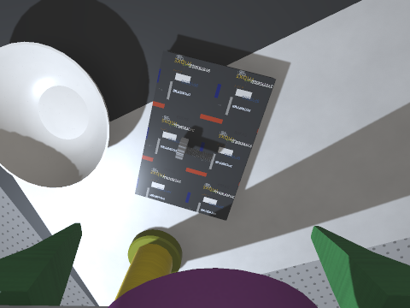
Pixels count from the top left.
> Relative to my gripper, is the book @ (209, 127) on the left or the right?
Right
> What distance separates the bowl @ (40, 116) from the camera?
16.5 inches
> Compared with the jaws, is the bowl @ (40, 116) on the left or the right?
Left
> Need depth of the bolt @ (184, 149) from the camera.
13.8 inches
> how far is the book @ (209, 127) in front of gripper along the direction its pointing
9.7 inches
